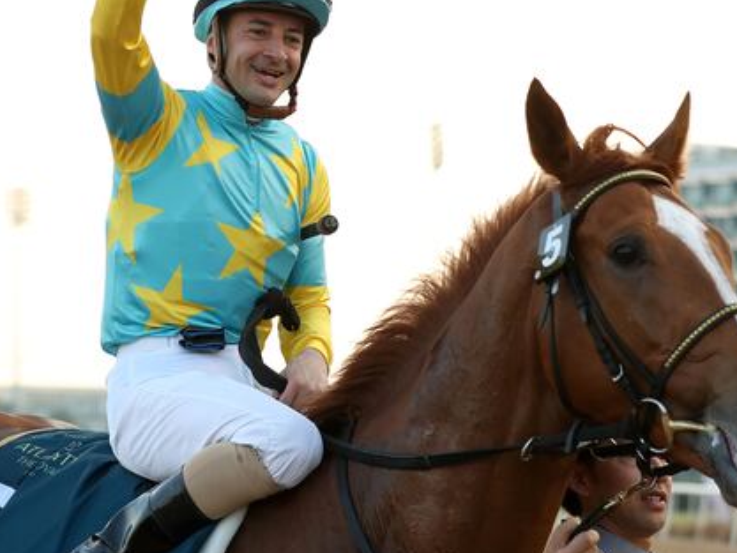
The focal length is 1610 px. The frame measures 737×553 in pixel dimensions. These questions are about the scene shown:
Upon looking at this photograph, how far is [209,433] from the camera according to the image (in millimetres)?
3058

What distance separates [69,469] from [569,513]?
109 cm

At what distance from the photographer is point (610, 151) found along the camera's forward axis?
2.88m

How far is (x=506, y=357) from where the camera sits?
9.52 ft

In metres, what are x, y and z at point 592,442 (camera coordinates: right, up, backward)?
(0.38, -0.28, -2.74)

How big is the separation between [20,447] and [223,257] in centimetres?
84

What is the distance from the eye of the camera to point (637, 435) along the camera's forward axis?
2649 mm

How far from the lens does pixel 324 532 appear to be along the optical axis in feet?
9.84

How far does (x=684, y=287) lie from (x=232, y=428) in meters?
0.91

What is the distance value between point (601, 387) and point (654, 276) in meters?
0.21

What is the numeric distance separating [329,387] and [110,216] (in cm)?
59

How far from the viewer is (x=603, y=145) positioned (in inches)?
114

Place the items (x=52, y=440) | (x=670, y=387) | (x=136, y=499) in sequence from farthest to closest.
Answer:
1. (x=52, y=440)
2. (x=136, y=499)
3. (x=670, y=387)

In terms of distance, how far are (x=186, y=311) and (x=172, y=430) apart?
0.27 meters

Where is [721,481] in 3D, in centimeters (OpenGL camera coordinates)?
(55, -32, -250)

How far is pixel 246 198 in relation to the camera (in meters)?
3.32

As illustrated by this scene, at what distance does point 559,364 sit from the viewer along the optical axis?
9.12ft

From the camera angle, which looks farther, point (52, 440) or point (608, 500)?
point (52, 440)

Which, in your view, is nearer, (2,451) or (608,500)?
(608,500)

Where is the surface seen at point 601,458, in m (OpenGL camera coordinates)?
(0.44, -0.34, -3.01)

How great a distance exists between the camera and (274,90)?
3.41 m

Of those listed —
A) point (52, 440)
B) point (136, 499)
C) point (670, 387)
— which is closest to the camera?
point (670, 387)

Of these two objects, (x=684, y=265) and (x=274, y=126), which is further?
(x=274, y=126)
